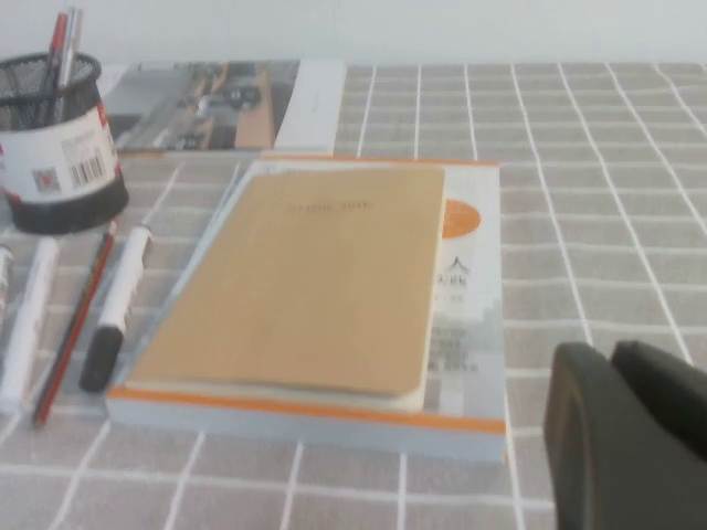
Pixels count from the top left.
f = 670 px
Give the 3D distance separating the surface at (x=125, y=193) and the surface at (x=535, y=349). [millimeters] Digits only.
313
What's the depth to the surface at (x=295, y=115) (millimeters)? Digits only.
618
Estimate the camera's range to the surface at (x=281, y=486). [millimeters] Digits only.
289
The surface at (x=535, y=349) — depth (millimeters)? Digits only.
354
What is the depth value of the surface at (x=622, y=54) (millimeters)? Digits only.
713
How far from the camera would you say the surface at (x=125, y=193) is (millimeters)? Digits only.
494
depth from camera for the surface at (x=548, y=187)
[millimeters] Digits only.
496
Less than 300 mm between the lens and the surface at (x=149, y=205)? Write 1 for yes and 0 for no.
0
